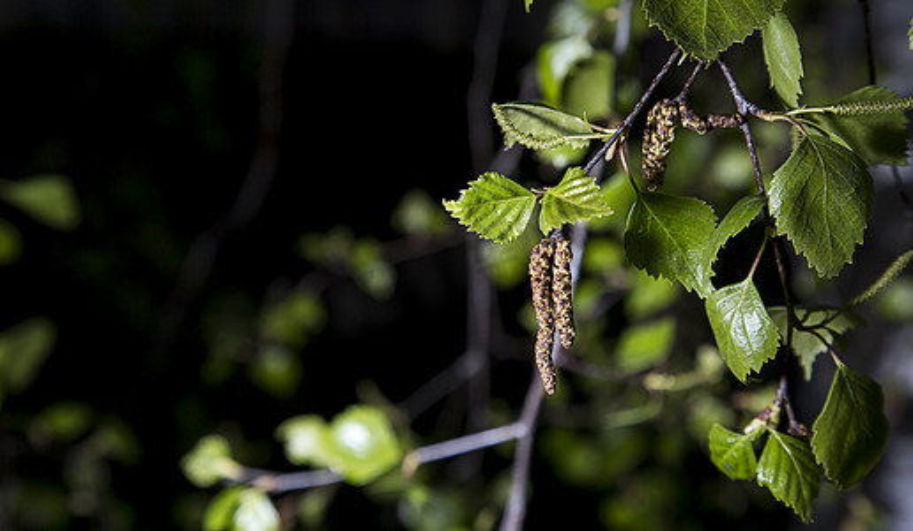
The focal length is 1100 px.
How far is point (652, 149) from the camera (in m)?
0.251
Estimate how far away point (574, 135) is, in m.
0.264
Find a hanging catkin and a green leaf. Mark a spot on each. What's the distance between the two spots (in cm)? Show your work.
Hanging catkin: at (544, 310), depth ≈ 25.5 cm
Green leaf: at (821, 202), depth ≈ 24.2 cm
Gap across the image ≈ 6.5 cm
Depth gap = 25.5 - 24.2 = 1.3 cm
Distance = sqrt(gap across the image^2 + depth gap^2) = sqrt(6.5^2 + 1.3^2) = 6.6 cm
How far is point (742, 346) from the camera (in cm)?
25.1
